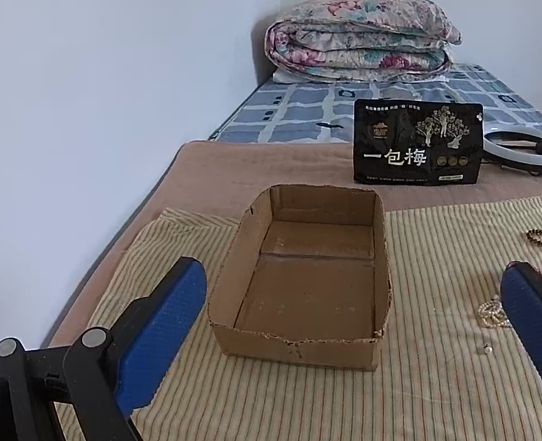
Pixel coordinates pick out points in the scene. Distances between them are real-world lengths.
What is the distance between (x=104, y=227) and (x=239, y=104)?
74.1 cm

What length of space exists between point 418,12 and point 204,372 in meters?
1.27

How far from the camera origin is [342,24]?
3.715 ft

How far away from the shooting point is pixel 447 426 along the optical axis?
10.49 inches

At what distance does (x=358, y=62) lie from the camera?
1211 millimetres

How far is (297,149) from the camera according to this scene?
2.527ft

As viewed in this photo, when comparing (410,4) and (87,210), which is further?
(410,4)

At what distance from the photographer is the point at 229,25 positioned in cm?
98.5

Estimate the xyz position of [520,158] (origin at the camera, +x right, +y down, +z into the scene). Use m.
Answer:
(0.483, -0.109, 0.571)

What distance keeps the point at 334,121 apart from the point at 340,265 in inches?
22.03

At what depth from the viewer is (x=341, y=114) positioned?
96.4cm

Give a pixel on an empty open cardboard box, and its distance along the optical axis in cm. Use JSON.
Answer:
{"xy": [305, 277], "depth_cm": 45.1}

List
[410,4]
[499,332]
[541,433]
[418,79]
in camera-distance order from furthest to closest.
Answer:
1. [418,79]
2. [410,4]
3. [499,332]
4. [541,433]

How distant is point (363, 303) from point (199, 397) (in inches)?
8.44

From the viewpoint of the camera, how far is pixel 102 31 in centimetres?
47.3

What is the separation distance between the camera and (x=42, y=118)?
39.5 cm

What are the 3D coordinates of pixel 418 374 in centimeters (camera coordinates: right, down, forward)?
(13.8, 16.2, 32.0)

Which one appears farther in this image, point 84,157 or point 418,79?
point 418,79
